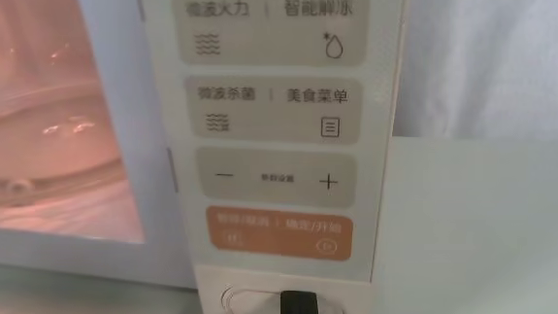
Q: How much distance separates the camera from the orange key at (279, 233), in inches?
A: 6.0 in
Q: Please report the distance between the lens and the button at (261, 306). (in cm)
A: 17.8 cm
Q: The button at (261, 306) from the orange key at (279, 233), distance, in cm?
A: 4.7 cm
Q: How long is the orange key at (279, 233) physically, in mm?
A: 58 mm
